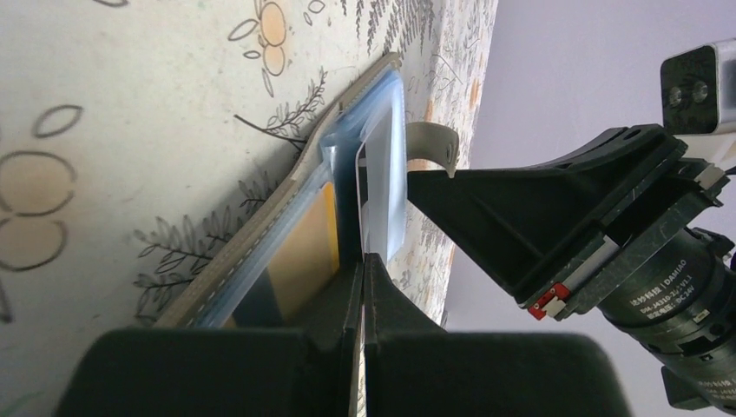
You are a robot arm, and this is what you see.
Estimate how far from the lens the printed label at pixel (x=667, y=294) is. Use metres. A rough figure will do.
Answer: 0.17 m
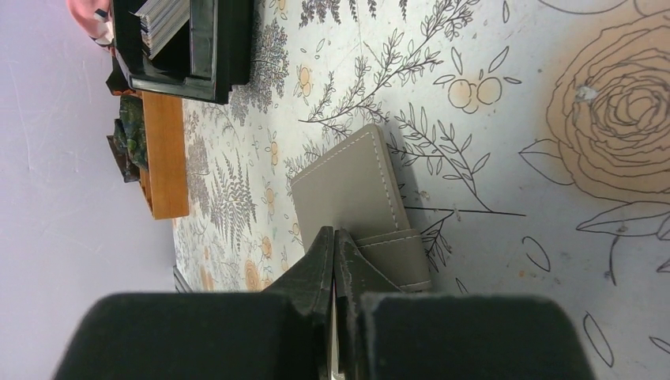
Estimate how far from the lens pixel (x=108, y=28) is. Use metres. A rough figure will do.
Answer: 0.58 m
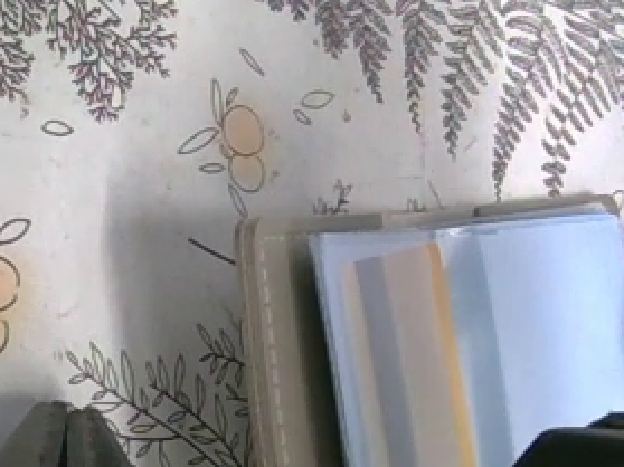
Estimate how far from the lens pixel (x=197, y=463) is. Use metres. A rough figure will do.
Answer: 0.17 m
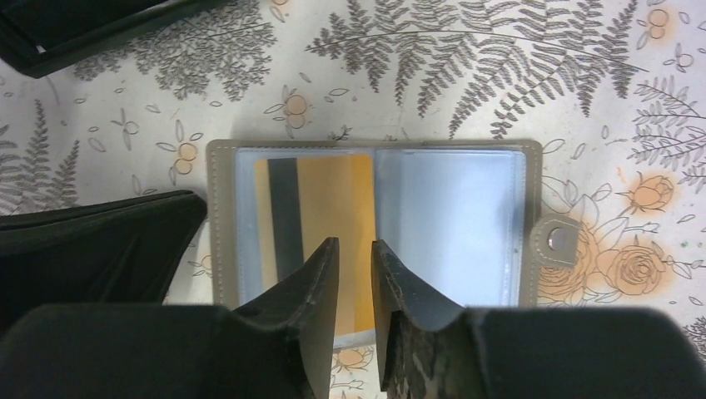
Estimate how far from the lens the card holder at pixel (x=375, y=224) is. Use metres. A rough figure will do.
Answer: 0.17 m
